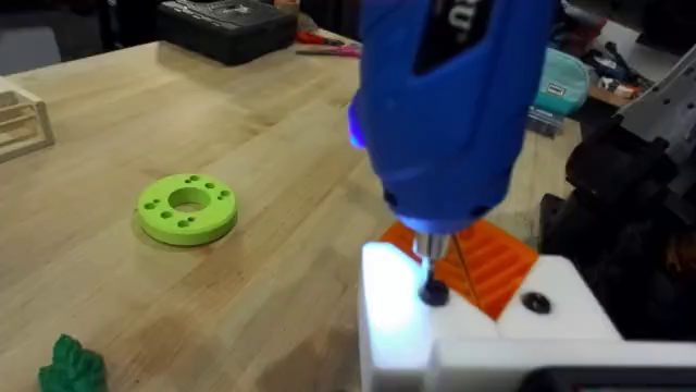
Which of the vegetable at (71, 365) or the bright green disc at (187, 208) is the shorter distance from the camera?
=> vegetable
How far is the spot at pixel (239, 268) from where the picture was taken (inches)?
=> 13.9
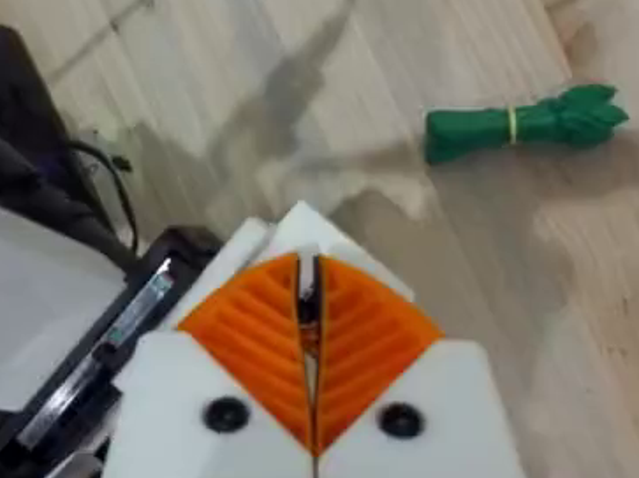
Which of the spot at pixel (175, 144) or the dark green vegetable at (528, 123) is the shorter distance from the camera?
=> dark green vegetable at (528, 123)
How far is the spot at pixel (155, 204) from where the picture was taken (inches)?
=> 16.1
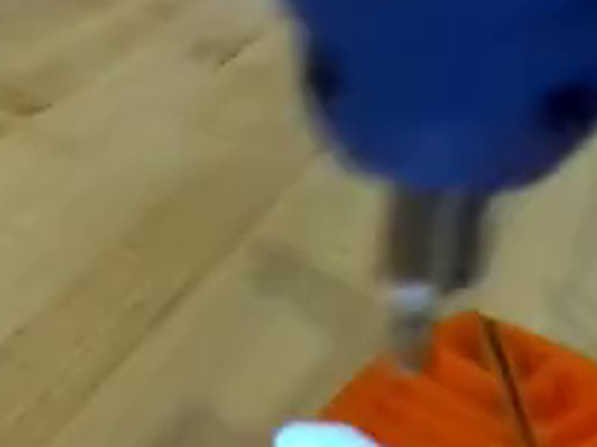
Which of the spot at pixel (462, 128) or the spot at pixel (543, 229) is the shorter distance from the camera?
=> spot at pixel (462, 128)
How far is the spot at pixel (50, 422) from where the picture was taken (inches)?
=> 14.9
